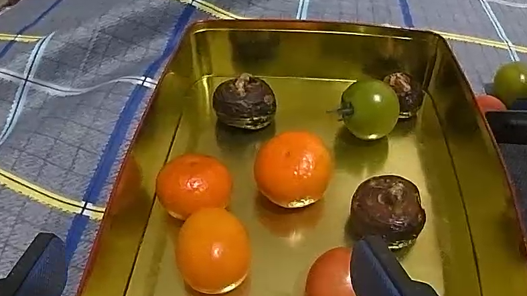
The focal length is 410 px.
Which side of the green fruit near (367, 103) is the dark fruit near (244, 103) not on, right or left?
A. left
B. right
B.

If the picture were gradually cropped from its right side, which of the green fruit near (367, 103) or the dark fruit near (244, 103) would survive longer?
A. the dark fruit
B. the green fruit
A.

